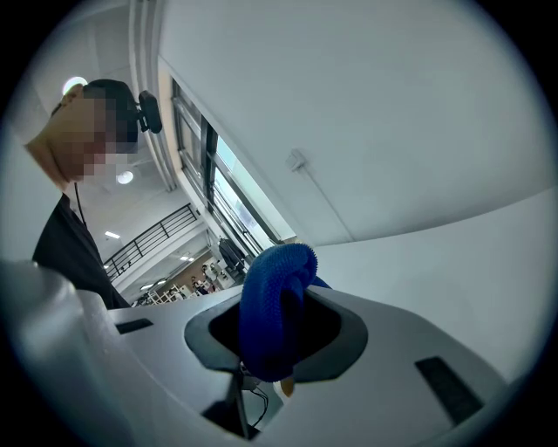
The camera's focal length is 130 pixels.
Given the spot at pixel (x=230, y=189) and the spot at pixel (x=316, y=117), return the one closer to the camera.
the spot at pixel (x=316, y=117)
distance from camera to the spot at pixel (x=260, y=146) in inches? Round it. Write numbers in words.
twenty-nine inches
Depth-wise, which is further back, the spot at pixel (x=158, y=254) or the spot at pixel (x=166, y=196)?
the spot at pixel (x=166, y=196)
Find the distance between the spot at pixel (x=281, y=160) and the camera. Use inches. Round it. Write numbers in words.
twenty-seven inches
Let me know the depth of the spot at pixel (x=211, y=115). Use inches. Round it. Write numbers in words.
thirty-four inches
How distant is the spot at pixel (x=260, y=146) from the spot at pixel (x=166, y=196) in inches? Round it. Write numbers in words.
two hundred one inches
